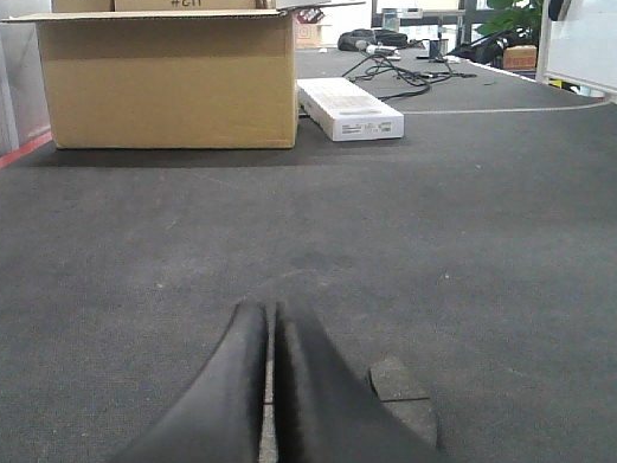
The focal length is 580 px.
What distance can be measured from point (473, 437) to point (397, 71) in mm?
1930

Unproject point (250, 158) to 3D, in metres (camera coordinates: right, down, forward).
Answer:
(-0.103, -0.130, 1.025)

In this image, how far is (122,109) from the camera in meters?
1.048

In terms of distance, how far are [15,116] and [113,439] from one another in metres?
0.985

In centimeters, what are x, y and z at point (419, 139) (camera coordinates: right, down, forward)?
(21.5, -18.0, 114.2)

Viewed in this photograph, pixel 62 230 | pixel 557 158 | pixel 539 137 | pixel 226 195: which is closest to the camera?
pixel 62 230

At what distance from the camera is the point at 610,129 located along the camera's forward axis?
3.900ft

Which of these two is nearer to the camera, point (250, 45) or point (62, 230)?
point (62, 230)

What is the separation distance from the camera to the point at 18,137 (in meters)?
1.166

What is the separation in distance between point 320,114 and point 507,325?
82.1cm

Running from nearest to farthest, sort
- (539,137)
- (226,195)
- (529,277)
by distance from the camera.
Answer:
(529,277) → (226,195) → (539,137)

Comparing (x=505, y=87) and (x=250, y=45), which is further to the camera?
(x=505, y=87)

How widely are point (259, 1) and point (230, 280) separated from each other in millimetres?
687

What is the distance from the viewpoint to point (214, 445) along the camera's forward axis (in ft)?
0.237

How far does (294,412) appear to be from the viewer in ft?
0.275

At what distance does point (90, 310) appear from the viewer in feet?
1.722

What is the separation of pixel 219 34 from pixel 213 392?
0.991 m

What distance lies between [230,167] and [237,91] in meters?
0.161

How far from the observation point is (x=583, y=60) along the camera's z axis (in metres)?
1.644

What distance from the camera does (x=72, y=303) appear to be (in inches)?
21.13

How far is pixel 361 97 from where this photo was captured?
131.5 centimetres

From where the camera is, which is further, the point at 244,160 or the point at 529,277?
the point at 244,160

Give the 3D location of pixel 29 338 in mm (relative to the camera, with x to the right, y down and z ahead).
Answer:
(-233, 89, 485)
